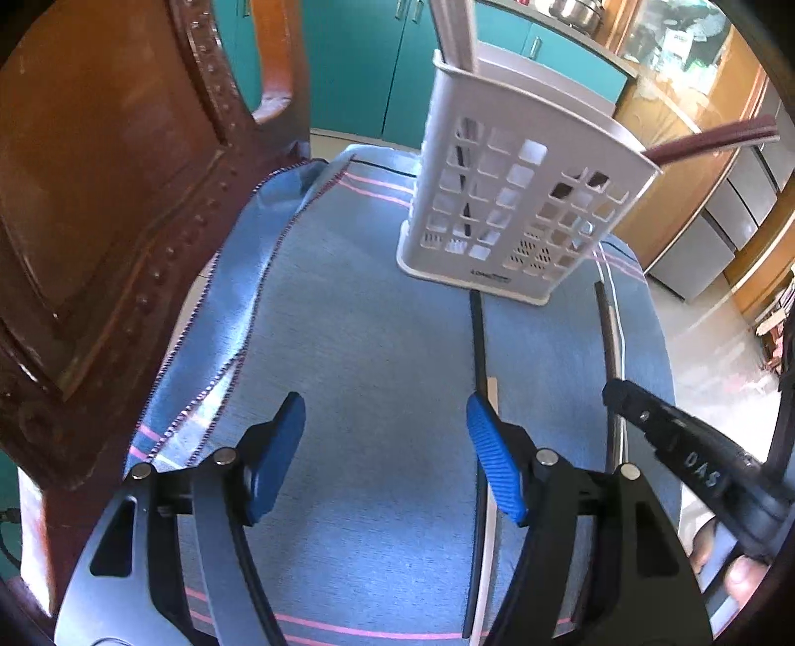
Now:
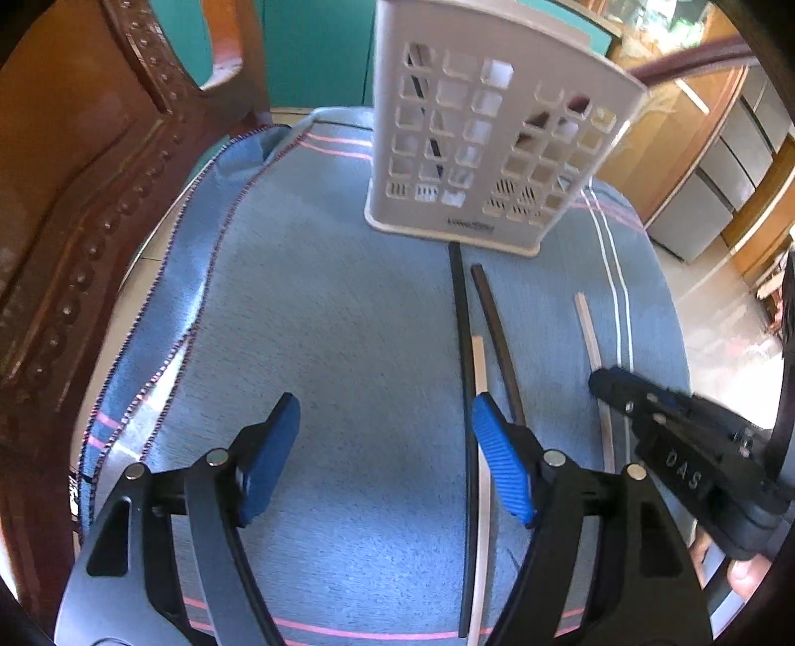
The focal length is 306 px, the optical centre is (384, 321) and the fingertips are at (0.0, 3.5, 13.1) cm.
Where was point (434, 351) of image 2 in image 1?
[454, 387]
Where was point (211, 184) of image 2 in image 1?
[253, 213]
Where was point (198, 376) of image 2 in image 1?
[245, 398]
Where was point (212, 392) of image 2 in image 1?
[258, 413]
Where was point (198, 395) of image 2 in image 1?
[244, 415]
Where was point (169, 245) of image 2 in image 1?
[212, 269]
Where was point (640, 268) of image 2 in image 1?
[637, 316]
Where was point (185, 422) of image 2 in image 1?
[231, 439]
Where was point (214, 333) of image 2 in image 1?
[261, 360]
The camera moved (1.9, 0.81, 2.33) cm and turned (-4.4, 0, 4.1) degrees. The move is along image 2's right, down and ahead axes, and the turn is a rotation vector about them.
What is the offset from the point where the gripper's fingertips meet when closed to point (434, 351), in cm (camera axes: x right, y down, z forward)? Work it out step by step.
In image 1: (454, 387)
Lens distortion: too large to triangulate
Estimated depth ~ 16.3 cm
Right of the camera = (x - centre x) * depth / focal length = (434 - 384) * 16.3 / 306 = 2.7 cm
Down from the camera = (y - centre y) * depth / focal length = (351 - 321) * 16.3 / 306 = 1.6 cm
Offset = (right, down, depth) - fingertips = (2.7, 1.6, 16.3) - (0.0, 3.5, 13.1) = (2.7, -1.9, 3.2) cm
Between the fingers? no
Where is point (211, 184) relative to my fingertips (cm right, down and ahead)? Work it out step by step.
In image 1: (253, 213)
Lens distortion: too large to triangulate
Estimated depth ~ 18.2 cm
Right of the camera ~ -12.7 cm
Down from the camera ~ -10.0 cm
Offset = (right, down, depth) - fingertips = (-12.7, -10.0, 18.2) - (0.0, 3.5, 13.1) = (-12.7, -13.5, 5.1) cm
Between the fingers? no
